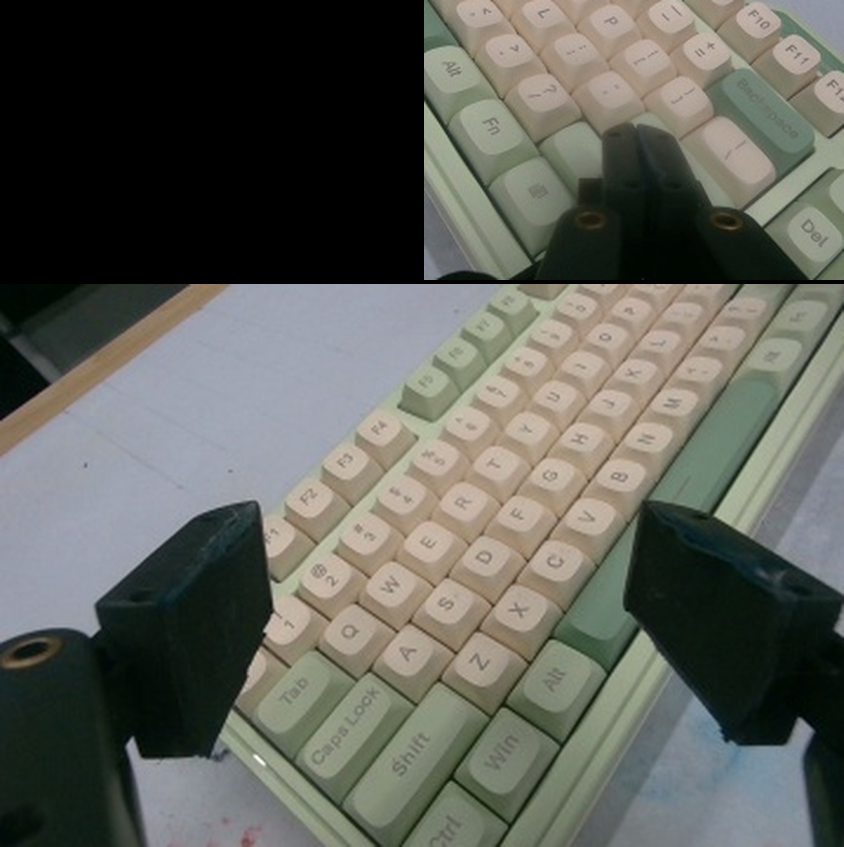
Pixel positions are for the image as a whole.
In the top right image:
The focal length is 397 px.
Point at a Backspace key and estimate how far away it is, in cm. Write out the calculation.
Pixel: (761, 111)
Edges: (725, 77), (800, 161)
Apparent size = √((800 − 725)² + (161 − 77)²) = 113 px
Actual size ≈ 3.6 cm
Depth = focal length × actual size / apparent size = 397 × 3.6 / 113 = 12.6 cm
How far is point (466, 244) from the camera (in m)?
0.103
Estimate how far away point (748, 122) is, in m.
0.124
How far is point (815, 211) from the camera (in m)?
0.113
